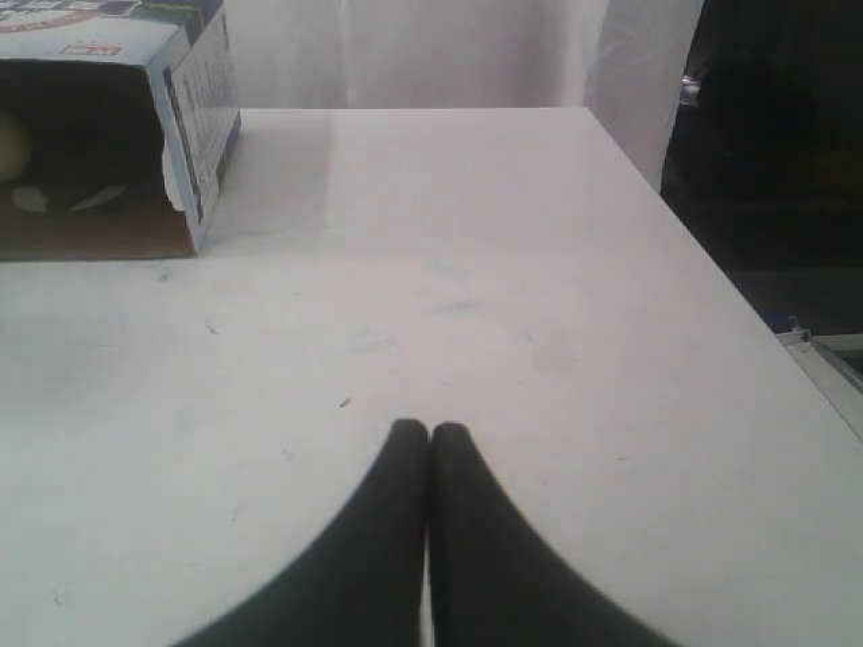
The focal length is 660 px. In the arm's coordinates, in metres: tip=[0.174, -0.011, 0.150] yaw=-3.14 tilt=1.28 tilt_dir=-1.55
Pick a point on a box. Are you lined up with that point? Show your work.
Box: pixel (117, 90)
Where the gripper would land if it went straight down: below the image
Gap right in the image: about -0.187 m
Gap up in the image: about 0.319 m
Image right, in the arm's axes = (cos(yaw), sin(yaw)) = (cos(-3.14), sin(-3.14)) = (-1.000, -0.002)
Image up, in the arm's axes = (-sin(yaw), cos(yaw)) = (0.002, -1.000)
Move = gap right * image right + gap up * image up = -0.187 * (-1.000, -0.002) + 0.319 * (0.002, -1.000) = (0.188, -0.319) m
Target = tip + move = (0.174, -0.011) + (0.188, -0.319) = (0.362, -0.330) m
Distance to move = sqrt(0.188^2 + (-0.319)^2) = 0.370 m
Lined up (within 0.02 m)? 0.370 >= 0.02, so no
